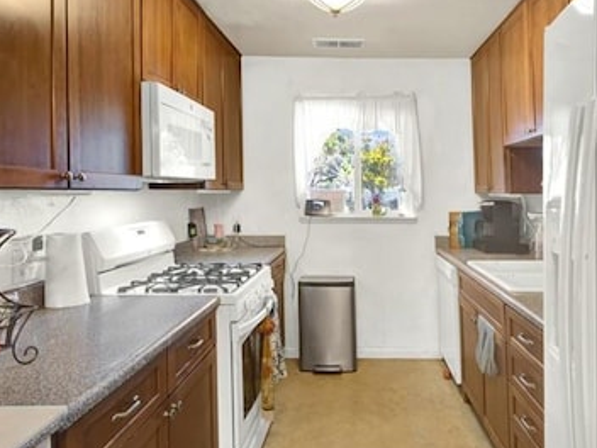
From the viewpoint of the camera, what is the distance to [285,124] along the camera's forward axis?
3.76 metres

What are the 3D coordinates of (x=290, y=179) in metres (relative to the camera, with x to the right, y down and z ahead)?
(-0.04, -0.37, 3.80)

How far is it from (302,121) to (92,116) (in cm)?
218

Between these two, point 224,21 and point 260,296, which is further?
point 224,21

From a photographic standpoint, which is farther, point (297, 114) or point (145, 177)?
point (297, 114)

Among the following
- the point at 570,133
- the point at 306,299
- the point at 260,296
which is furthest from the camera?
the point at 306,299

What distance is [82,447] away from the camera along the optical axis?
1129 millimetres

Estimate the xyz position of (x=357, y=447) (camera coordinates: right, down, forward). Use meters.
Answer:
(0.32, 1.17, 2.53)

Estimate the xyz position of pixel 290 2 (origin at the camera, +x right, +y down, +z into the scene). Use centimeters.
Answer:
(-3, -124, 256)

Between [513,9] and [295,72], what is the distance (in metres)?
1.73

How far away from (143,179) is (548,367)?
172cm

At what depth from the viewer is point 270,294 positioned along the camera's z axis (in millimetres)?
2698

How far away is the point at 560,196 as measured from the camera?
110 centimetres

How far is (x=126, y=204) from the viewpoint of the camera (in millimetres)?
2629

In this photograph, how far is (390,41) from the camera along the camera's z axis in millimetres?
3191

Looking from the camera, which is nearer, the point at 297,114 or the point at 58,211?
the point at 58,211

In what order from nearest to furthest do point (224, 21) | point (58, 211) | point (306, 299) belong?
point (58, 211)
point (224, 21)
point (306, 299)

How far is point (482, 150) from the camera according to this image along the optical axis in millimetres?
3351

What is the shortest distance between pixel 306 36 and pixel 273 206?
1.35 metres

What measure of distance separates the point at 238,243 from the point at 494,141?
2.09 m

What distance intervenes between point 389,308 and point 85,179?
106 inches

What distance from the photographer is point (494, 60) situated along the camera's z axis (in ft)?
9.69

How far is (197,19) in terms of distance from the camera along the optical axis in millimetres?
2707
